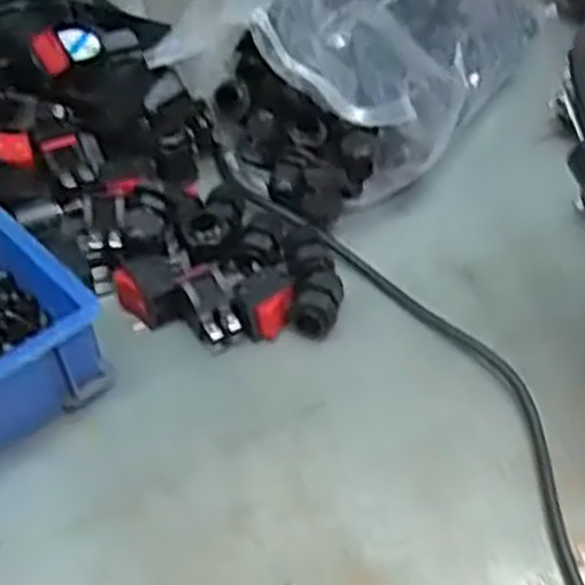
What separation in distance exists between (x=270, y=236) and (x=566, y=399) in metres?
0.18

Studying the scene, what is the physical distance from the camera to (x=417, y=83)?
446mm

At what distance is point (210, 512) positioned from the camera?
1.261 feet

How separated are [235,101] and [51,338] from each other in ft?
0.66

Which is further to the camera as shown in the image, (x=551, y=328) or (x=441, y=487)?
(x=551, y=328)

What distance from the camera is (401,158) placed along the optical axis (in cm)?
49.0

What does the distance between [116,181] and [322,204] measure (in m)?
0.11

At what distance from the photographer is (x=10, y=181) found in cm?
48.7

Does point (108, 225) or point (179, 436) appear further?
point (108, 225)

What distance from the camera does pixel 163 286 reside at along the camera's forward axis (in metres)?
0.45

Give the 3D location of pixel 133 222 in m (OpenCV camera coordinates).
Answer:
(-0.079, -0.034, 0.459)

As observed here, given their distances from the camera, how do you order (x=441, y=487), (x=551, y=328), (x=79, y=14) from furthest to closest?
(x=79, y=14) > (x=551, y=328) > (x=441, y=487)

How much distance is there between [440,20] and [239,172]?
151 millimetres

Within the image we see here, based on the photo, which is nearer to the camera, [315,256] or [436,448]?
[436,448]

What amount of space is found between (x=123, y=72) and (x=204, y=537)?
12.84 inches

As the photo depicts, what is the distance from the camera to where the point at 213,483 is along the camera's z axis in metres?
0.39

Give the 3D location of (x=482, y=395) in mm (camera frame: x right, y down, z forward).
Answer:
(93, 51, 416)

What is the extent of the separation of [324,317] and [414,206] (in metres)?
0.12

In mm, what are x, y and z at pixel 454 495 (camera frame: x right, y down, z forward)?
(74, 93, 384)

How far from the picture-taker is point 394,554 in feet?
1.20

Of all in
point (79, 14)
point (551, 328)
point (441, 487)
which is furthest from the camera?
point (79, 14)

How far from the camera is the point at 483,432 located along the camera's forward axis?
403 millimetres

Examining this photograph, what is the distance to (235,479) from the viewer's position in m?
0.40
